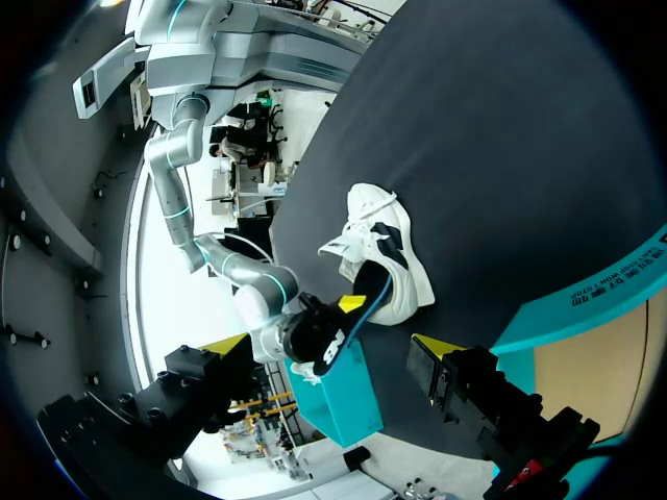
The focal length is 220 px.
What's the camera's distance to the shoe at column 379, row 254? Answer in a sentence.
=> The range from the camera to the shoe at column 379, row 254 is 35.1cm.
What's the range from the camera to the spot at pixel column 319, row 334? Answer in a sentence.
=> Looking through the camera, the spot at pixel column 319, row 334 is about 37.3cm away.
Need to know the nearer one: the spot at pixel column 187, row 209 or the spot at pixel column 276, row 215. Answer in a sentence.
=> In this photo, of the spot at pixel column 187, row 209 and the spot at pixel column 276, row 215, the one closer to the camera is the spot at pixel column 187, row 209.
